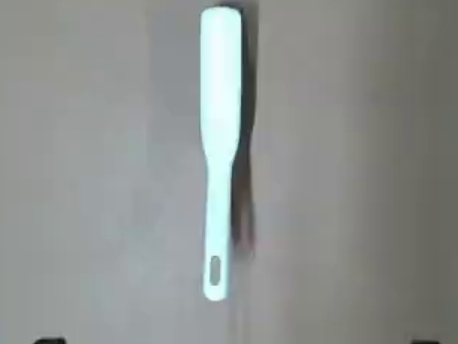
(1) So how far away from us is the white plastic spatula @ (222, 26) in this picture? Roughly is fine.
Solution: Close to 549 millimeters.
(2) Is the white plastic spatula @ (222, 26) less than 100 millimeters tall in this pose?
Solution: Yes.
